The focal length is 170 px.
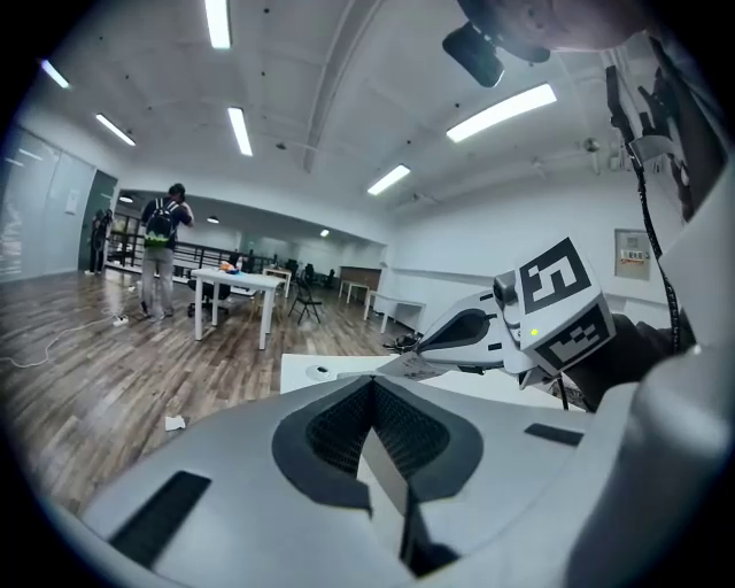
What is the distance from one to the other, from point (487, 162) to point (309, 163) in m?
3.622

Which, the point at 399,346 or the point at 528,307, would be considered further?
the point at 399,346

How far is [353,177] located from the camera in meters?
3.763

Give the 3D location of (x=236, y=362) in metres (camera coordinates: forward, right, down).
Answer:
(1.308, -1.241, 0.654)

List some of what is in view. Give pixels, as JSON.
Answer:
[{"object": "person", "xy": [160, 248]}]

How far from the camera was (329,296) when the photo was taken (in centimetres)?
588.2

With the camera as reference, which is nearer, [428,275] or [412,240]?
[428,275]

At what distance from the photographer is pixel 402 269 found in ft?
14.732

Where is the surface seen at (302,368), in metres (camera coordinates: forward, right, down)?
(0.403, -0.171, 0.193)

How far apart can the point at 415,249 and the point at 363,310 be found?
2305mm

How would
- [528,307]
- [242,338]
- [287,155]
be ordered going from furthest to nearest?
[287,155], [242,338], [528,307]

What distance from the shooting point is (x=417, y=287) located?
13.103 ft

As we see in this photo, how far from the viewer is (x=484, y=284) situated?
258.0 centimetres

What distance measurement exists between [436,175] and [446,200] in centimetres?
67.9

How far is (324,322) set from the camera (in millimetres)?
3225

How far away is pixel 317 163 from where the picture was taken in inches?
133.23

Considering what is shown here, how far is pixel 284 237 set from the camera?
5136mm

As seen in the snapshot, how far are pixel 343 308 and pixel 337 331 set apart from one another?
1.956 meters
